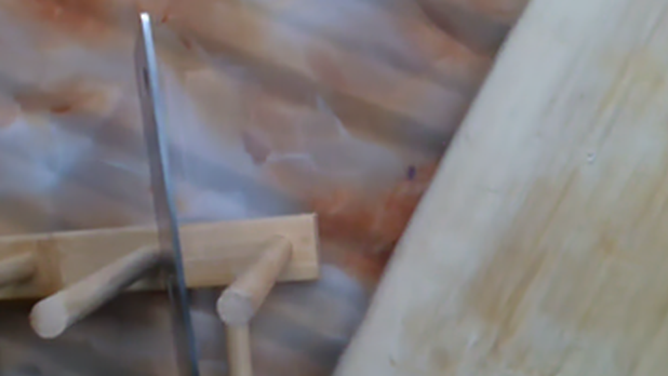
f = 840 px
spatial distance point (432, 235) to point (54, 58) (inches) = 5.7
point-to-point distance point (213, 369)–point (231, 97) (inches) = 3.7
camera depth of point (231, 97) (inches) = 11.3
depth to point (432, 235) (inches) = 10.6
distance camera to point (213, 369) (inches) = 11.5
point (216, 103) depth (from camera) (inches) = 11.3
